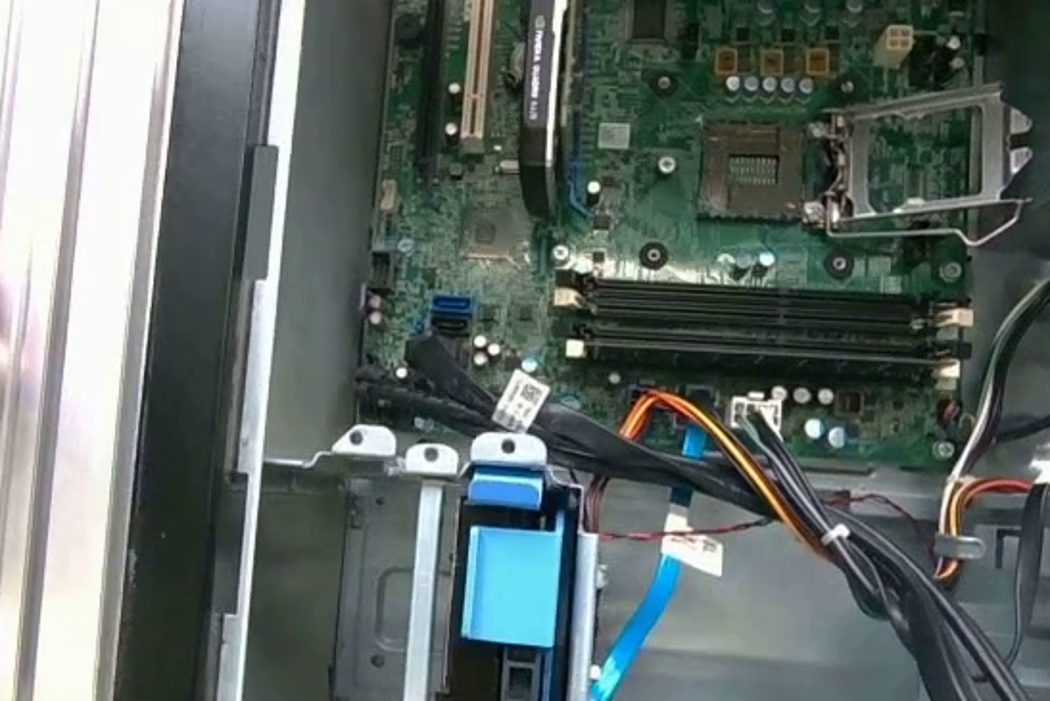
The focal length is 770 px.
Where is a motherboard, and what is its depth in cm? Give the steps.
Location: (676, 187)
Edges: (381, 173), (971, 232)
Apparent size = √((971 − 381)² + (232 − 173)²) = 593 px
Physical size ≈ 24.0 cm
Distance from the camera = focal length × physical size ÷ apparent size = 770 × 24.0 ÷ 593 = 31.2 cm
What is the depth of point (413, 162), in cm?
32.5
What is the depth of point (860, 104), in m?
0.31
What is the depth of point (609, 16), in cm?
32.6
